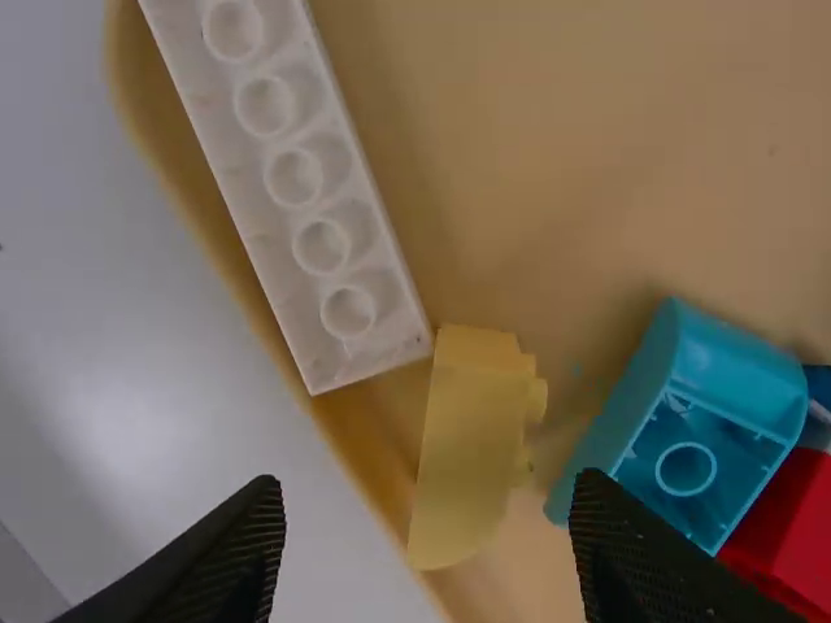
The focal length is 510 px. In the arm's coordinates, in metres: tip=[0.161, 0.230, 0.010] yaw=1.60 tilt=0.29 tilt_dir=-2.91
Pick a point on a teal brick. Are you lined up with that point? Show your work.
Teal brick: at (688, 428)
Where the gripper would land: (433, 465)
Offset right in the image ≈ 0.056 m
Offset up in the image ≈ 0.005 m
Image right, in the arm's axes = (cos(yaw), sin(yaw)) = (cos(1.60), sin(1.60)) = (-0.029, 1.000)
Image up, in the arm's axes = (-sin(yaw), cos(yaw)) = (-1.000, -0.029)
Move = offset right × image right + offset up × image up = 0.056 × (-0.029, 1.000) + 0.005 × (-1.000, -0.029) = (-0.007, 0.056) m
Target = tip + move = (0.161, 0.230) + (-0.007, 0.056) = (0.154, 0.286) m
Distance to move = √((-0.007)² + 0.056²) = 0.056 m
Lined up (within 0.02 m)? 0.056 ≥ 0.02, so no
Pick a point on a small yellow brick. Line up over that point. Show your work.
Small yellow brick: at (469, 443)
Where the gripper would land: (433, 465)
Offset right in the image ≈ 0.007 m
Offset up in the image ≈ 0.005 m
Image right, in the arm's axes = (cos(yaw), sin(yaw)) = (cos(1.60), sin(1.60)) = (-0.029, 1.000)
Image up, in the arm's axes = (-sin(yaw), cos(yaw)) = (-1.000, -0.029)
Move = offset right × image right + offset up × image up = 0.007 × (-0.029, 1.000) + 0.005 × (-1.000, -0.029) = (-0.005, 0.007) m
Target = tip + move = (0.161, 0.230) + (-0.005, 0.007) = (0.156, 0.237) m
Distance to move = √((-0.005)² + 0.007²) = 0.009 m
Lined up before moving (within 0.02 m)? 0.009 < 0.02, so yes
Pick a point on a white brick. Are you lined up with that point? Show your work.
White brick: at (288, 174)
Where the gripper would land: (433, 465)
Offset right in the image ≈ -0.033 m
Offset up in the image ≈ 0.062 m
Image right, in the arm's axes = (cos(yaw), sin(yaw)) = (cos(1.60), sin(1.60)) = (-0.029, 1.000)
Image up, in the arm's axes = (-sin(yaw), cos(yaw)) = (-1.000, -0.029)
Move = offset right × image right + offset up × image up = -0.033 × (-0.029, 1.000) + 0.062 × (-1.000, -0.029) = (-0.061, -0.035) m
Target = tip + move = (0.161, 0.230) + (-0.061, -0.035) = (0.100, 0.195) m
Distance to move = √((-0.061)² + (-0.035)²) = 0.070 m
Lined up (within 0.02 m)? 0.070 ≥ 0.02, so no
